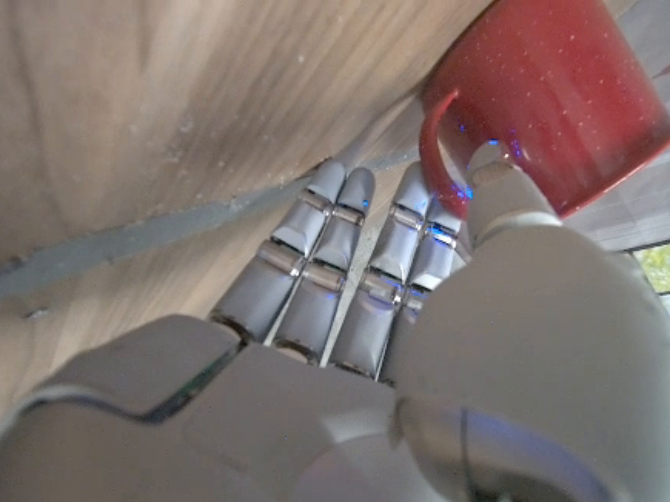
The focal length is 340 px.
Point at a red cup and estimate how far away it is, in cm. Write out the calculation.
Position in the image: (556, 97)
Edge pixels: (468, 29), (593, 200)
Size in the image = sqrt((593 - 468)^2 + (200 - 29)^2) = 212 px
Real size ≈ 7.3 cm
Depth = focal length * real size / size in the image = 340 * 7.3 / 212 = 11.7 cm
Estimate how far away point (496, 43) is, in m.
0.121
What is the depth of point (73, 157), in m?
0.064
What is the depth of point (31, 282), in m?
0.088
